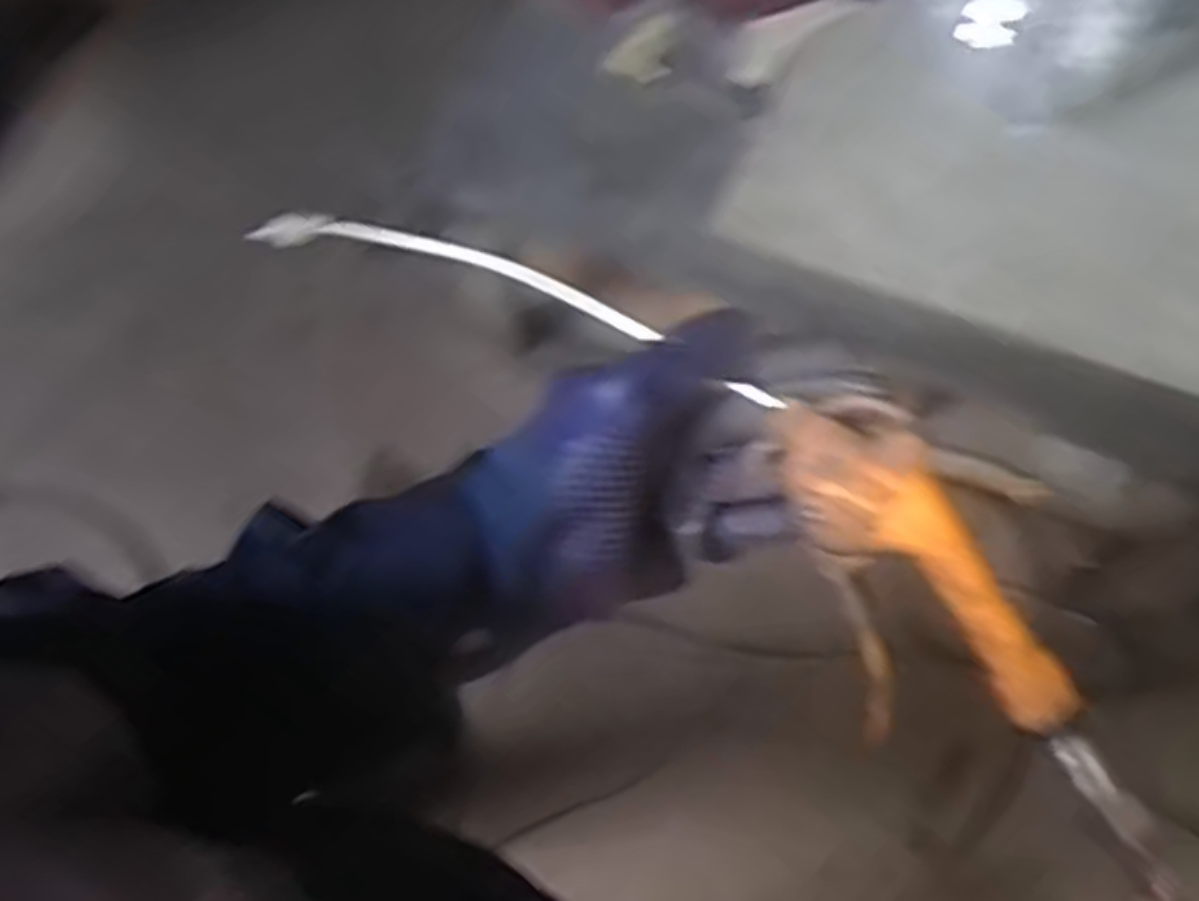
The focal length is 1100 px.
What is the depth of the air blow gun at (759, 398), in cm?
43.5
